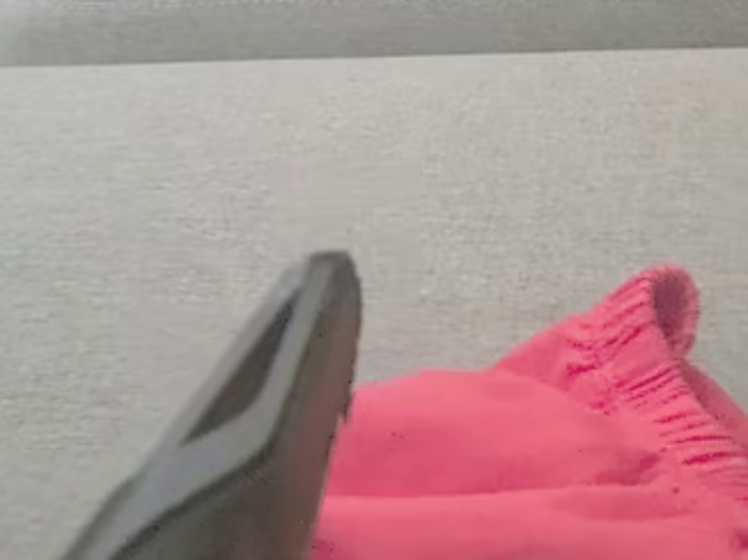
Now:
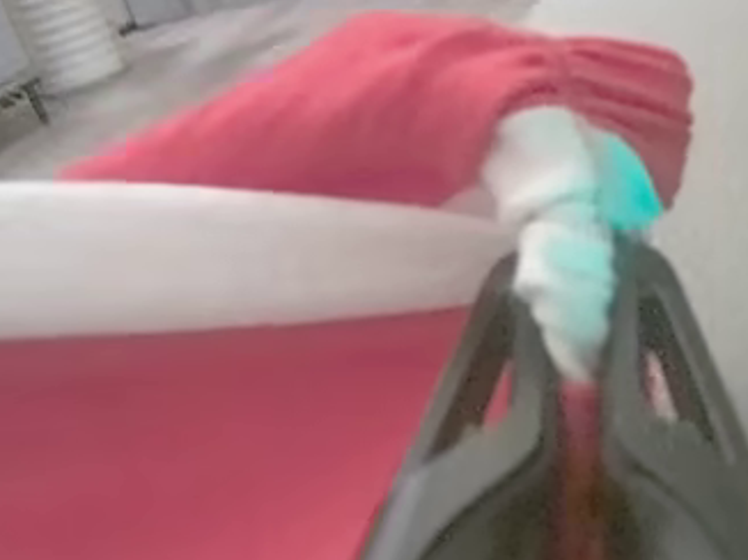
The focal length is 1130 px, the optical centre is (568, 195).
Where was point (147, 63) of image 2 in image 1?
out of view
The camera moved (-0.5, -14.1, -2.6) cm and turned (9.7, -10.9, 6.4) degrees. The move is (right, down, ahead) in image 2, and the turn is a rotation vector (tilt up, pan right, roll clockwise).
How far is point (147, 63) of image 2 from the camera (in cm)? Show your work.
Match in image 1: out of view, so can't triangulate
Depth by eye ≈ 364.4 cm
